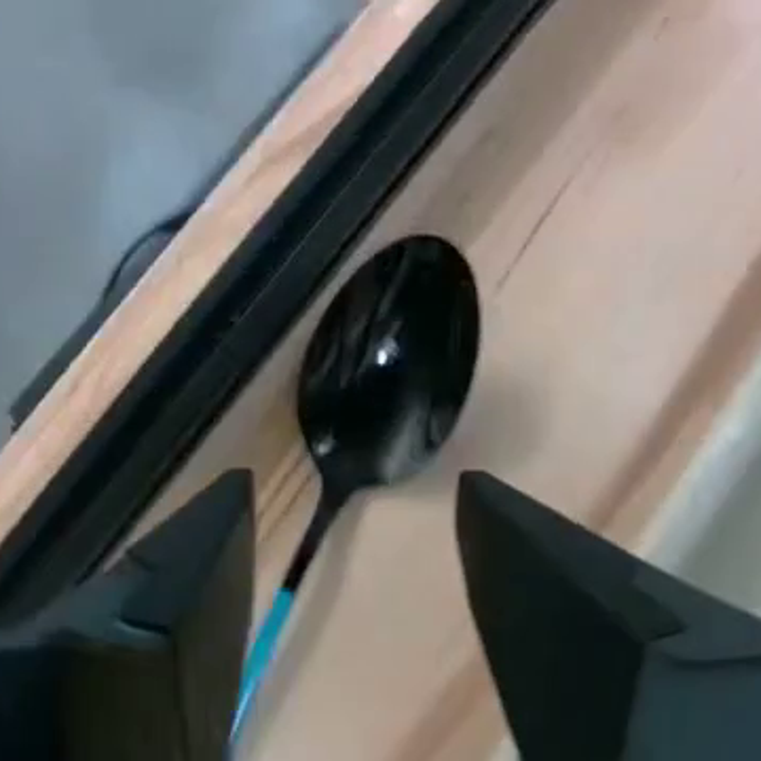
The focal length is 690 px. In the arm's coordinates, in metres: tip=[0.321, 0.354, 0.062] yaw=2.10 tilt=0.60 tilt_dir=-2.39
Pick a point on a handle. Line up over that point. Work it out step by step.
Handle: pixel (277, 614)
Going straight down, the gripper lands at: (392, 522)
Error right in the image ≈ -0.029 m
Error up in the image ≈ -0.022 m
Image right, in the arm's axes = (cos(yaw), sin(yaw)) = (cos(2.10), sin(2.10)) = (-0.505, 0.863)
Image up, in the arm's axes = (-sin(yaw), cos(yaw)) = (-0.863, -0.505)
Move = error right × image right + error up × image up = -0.029 × (-0.505, 0.863) + (-0.022) × (-0.863, -0.505) = (0.034, -0.014) m
New position = tip + move = (0.321, 0.354) + (0.034, -0.014) = (0.355, 0.340) m
Distance to move = √(0.034² + (-0.014)²) = 0.037 m
Already lined up (within 0.02 m)? 0.037 ≥ 0.02, so no
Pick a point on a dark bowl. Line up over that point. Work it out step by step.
Dark bowl: pixel (392, 377)
Going straight down, the gripper lands at: (392, 522)
Error right in the image ≈ 0.001 m
Error up in the image ≈ 0.033 m
Image right, in the arm's axes = (cos(yaw), sin(yaw)) = (cos(2.10), sin(2.10)) = (-0.505, 0.863)
Image up, in the arm's axes = (-sin(yaw), cos(yaw)) = (-0.863, -0.505)
Move = error right × image right + error up × image up = 0.001 × (-0.505, 0.863) + 0.033 × (-0.863, -0.505) = (-0.029, -0.016) m
New position = tip + move = (0.321, 0.354) + (-0.029, -0.016) = (0.292, 0.338) m
Distance to move = √((-0.029)² + (-0.016)²) = 0.033 m
Already lined up (within 0.02 m)? 0.033 ≥ 0.02, so no
